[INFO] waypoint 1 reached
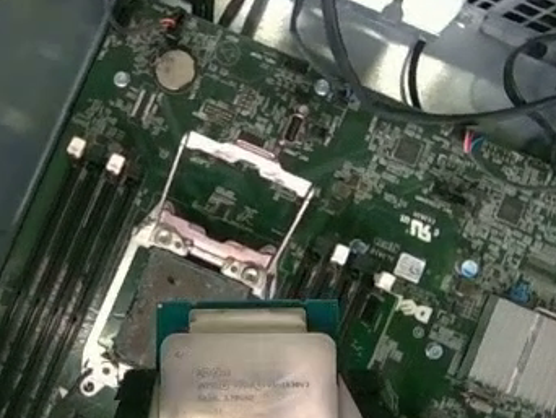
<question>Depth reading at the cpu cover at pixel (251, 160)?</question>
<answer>0.32 metres.</answer>
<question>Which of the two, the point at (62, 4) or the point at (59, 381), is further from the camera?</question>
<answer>The point at (59, 381).</answer>
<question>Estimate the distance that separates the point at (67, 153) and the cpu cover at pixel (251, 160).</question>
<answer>0.09 metres.</answer>
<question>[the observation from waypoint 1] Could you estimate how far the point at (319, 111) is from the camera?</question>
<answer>0.32 metres.</answer>
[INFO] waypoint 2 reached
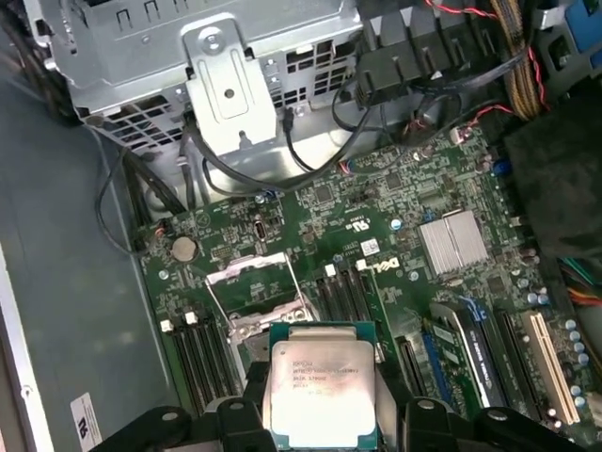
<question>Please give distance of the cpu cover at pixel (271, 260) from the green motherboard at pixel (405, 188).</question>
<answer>0.12 metres.</answer>
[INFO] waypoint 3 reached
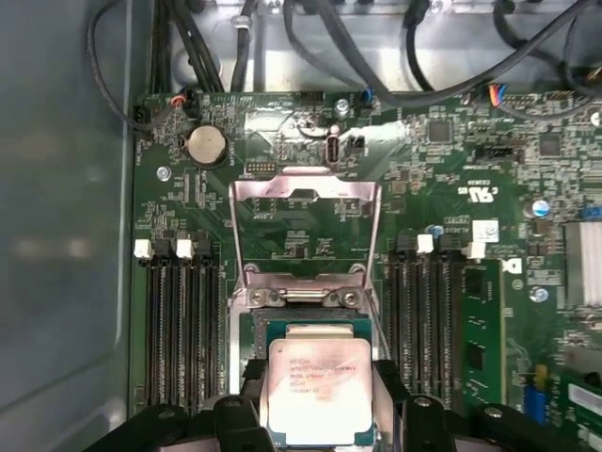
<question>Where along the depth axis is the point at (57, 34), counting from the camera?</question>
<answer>0.14 metres.</answer>
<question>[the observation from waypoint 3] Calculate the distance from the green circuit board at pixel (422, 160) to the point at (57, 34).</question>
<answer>0.17 metres.</answer>
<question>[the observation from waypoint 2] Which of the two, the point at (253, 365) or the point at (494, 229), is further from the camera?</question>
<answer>The point at (494, 229).</answer>
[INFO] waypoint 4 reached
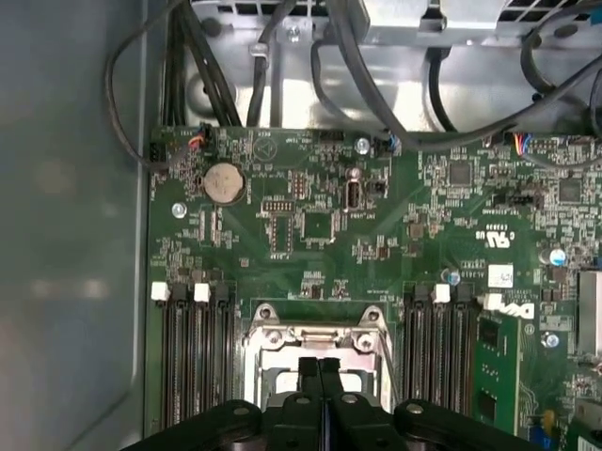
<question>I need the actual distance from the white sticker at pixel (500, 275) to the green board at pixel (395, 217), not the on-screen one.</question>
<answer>0.06 metres.</answer>
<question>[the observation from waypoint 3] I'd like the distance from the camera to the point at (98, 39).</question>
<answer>0.17 metres.</answer>
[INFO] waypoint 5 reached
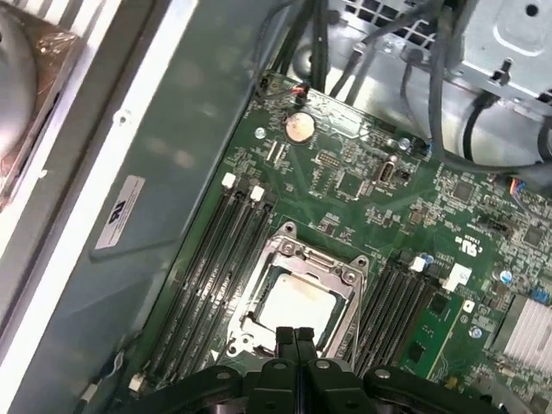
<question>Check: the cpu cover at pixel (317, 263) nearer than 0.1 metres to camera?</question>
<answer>Nope.</answer>
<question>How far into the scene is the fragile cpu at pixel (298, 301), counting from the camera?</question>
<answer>0.23 metres.</answer>
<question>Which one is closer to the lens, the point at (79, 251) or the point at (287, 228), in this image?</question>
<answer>The point at (79, 251).</answer>
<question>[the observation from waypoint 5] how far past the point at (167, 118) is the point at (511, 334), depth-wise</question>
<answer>0.09 metres.</answer>
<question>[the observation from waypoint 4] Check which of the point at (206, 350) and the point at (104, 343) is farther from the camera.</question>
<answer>The point at (206, 350).</answer>
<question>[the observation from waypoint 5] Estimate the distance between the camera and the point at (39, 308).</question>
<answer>0.09 metres.</answer>
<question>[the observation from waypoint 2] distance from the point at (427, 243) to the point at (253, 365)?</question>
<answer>0.19 metres.</answer>
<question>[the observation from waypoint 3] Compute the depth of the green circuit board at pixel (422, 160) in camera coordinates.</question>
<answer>0.20 metres.</answer>
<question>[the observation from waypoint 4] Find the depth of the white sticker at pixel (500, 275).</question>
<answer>0.19 metres.</answer>
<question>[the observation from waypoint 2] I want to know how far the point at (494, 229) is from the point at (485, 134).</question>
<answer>0.08 metres.</answer>
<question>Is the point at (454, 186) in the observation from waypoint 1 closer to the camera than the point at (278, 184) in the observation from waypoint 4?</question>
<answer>Nope.</answer>
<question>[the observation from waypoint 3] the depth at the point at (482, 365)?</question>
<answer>0.17 metres.</answer>
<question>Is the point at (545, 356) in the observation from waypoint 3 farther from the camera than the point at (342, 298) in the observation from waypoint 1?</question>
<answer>Nope.</answer>
